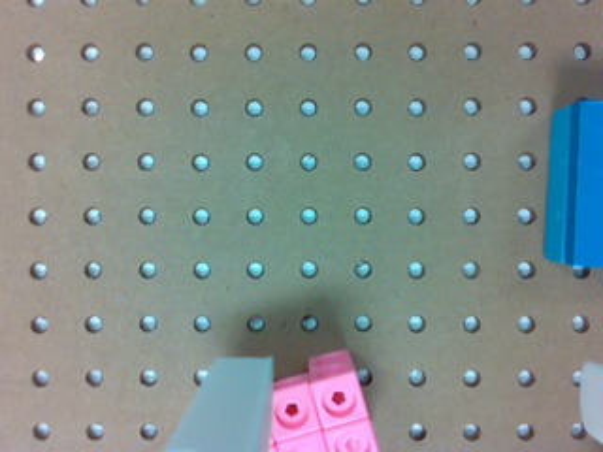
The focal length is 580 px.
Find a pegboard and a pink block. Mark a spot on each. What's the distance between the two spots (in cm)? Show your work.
Pegboard: pixel (198, 151), depth ≈ 27.0 cm
Pink block: pixel (336, 390), depth ≈ 23.4 cm
Gap across the image ≈ 11.9 cm
Depth gap = 27.0 − 23.4 = 3.6 cm
Total distance = √(gap across the image² + depth gap²) = √(11.9² + 3.6²) = 12.4 cm
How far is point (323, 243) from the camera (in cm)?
27.1
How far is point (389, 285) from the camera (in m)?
0.271
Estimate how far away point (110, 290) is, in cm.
27.2
